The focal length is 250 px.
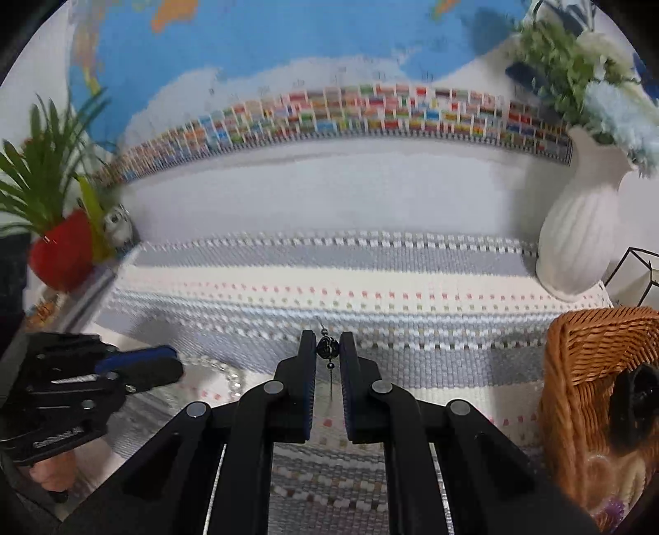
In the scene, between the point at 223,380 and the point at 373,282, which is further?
the point at 373,282

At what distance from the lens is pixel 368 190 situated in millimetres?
283

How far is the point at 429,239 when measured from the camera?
0.274 m

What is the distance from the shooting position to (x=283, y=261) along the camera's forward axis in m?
0.285

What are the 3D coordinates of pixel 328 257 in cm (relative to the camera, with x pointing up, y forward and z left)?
(1.7, 27.7, 0.0)

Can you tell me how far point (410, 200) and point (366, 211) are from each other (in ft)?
0.182

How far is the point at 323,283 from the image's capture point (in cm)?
25.4

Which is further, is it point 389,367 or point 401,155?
point 401,155

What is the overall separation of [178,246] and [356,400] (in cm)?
36.9

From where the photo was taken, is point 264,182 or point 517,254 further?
point 264,182

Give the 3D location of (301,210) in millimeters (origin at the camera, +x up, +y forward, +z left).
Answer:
(82, 318, 35)

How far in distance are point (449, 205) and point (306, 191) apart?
175 mm

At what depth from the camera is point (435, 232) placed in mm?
282

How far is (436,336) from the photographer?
0.630 feet

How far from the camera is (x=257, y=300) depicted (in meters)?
0.251

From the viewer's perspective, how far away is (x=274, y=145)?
10.61 inches

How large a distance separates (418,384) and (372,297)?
3.75 inches
